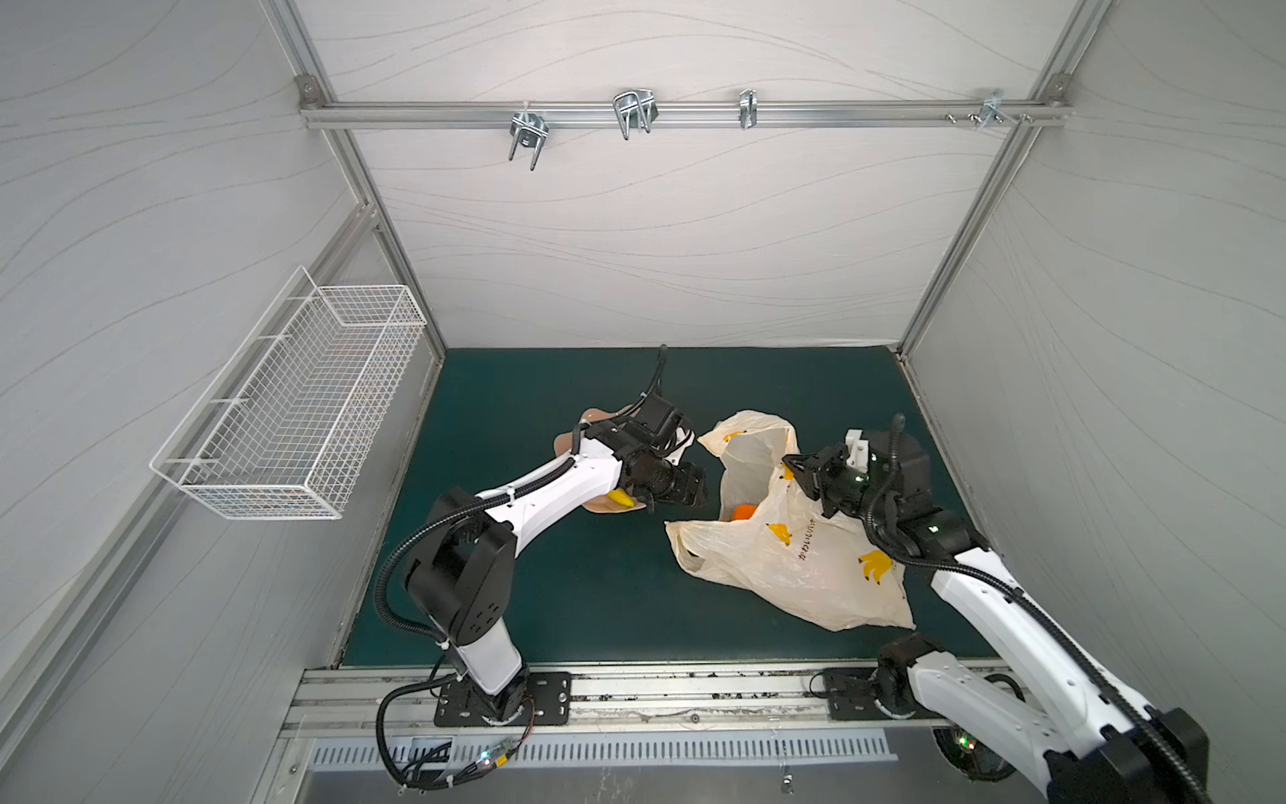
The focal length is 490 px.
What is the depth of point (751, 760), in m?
0.71
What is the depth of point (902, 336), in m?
1.26
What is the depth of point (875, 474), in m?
0.61
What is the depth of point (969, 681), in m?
0.59
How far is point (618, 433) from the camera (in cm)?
64.8
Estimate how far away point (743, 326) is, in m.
1.21
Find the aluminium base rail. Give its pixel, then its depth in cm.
(331, 699), 76.6 cm
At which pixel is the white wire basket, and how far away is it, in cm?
(291, 422), 70.2 cm
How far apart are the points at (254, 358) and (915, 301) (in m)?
1.29
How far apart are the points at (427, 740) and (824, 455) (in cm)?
72.3
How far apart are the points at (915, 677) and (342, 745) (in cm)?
80.9
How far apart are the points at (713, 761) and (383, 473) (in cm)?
84.6
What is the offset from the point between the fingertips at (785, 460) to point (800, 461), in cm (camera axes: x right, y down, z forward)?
1.8, -0.2, -2.1
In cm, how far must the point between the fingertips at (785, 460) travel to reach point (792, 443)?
2.9
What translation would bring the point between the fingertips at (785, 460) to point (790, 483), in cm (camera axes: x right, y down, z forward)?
-0.2, 3.0, -3.8
